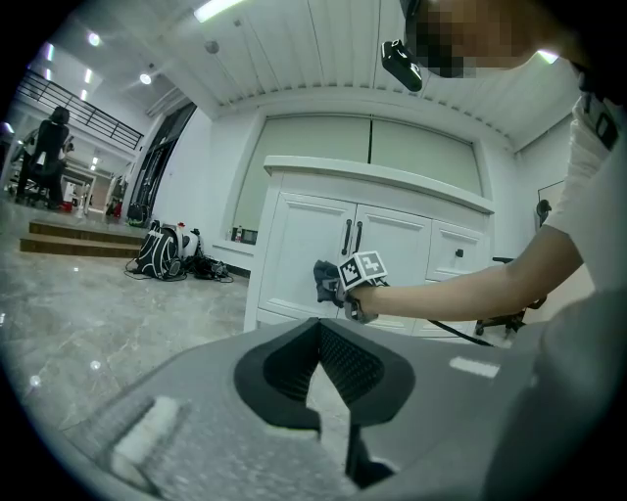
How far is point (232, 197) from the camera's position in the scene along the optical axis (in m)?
1.787

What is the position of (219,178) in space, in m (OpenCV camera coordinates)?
(-1.326, -0.970, 1.780)

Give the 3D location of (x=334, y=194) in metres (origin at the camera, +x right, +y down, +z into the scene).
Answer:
(0.073, -0.183, 0.495)

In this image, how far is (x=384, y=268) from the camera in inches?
12.16

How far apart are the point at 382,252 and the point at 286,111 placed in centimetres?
260.3

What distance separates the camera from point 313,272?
0.459m

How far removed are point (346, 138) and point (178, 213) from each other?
110.34 inches

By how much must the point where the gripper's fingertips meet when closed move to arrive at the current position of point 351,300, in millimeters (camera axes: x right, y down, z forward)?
(82, 76, 224)

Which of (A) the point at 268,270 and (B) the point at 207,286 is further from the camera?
(B) the point at 207,286

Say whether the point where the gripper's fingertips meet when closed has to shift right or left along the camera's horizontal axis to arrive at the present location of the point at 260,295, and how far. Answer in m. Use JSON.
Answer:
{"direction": "left", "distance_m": 0.202}

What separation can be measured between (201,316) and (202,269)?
78.2 centimetres

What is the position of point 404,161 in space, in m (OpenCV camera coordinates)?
(1.123, -1.055, 1.513)

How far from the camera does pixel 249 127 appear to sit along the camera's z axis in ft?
5.828

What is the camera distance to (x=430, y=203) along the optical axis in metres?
0.448

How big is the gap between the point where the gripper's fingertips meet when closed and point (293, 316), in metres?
0.428

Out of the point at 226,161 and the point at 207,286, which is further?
the point at 226,161

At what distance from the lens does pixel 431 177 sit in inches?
56.43

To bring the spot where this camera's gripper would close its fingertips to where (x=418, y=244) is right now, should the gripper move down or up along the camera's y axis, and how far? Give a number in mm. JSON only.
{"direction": "up", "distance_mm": 62}

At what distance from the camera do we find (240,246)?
1651 millimetres

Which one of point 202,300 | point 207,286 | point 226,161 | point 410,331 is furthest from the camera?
point 226,161

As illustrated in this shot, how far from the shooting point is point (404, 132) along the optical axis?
152.9 cm

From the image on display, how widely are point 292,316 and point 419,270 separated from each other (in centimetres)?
47.1

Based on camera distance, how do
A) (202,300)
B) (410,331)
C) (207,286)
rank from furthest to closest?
1. (207,286)
2. (202,300)
3. (410,331)

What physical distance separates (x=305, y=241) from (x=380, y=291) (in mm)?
294

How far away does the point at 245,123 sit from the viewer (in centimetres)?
179.9

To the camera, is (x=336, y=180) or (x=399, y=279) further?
(x=336, y=180)

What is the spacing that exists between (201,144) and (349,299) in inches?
130.39
